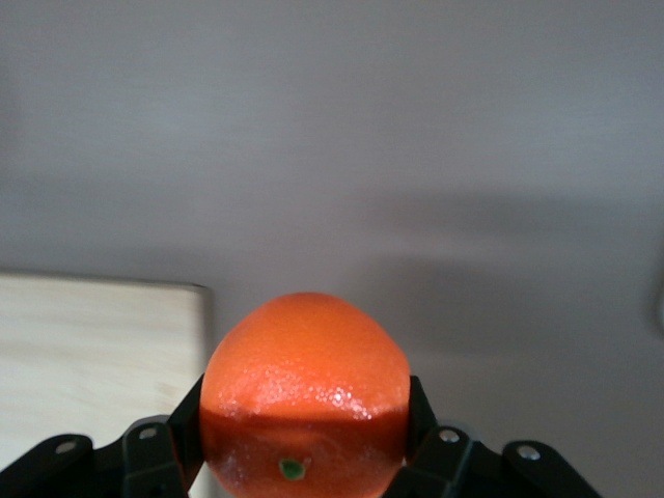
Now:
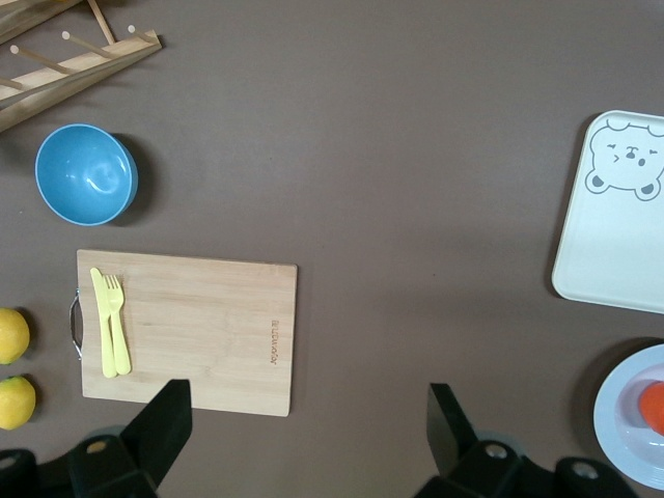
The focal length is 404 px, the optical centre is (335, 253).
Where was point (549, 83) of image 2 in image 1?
out of view
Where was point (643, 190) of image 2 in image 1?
out of view
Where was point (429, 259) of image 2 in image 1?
[439, 275]
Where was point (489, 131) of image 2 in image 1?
[561, 23]
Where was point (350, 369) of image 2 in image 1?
hidden
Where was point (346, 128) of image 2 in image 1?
[278, 23]
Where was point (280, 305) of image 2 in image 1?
[173, 359]
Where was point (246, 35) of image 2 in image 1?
out of view
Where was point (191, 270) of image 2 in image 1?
[9, 299]
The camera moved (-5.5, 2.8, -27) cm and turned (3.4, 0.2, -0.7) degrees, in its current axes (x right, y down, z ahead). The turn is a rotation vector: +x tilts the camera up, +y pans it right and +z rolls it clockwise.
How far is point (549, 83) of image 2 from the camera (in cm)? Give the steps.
Same point in image 1: out of view, so can't triangulate
Depth by eye ~ 54.8 cm
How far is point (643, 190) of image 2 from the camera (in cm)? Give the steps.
Same point in image 1: out of view, so can't triangulate
Depth by eye ~ 56.2 cm
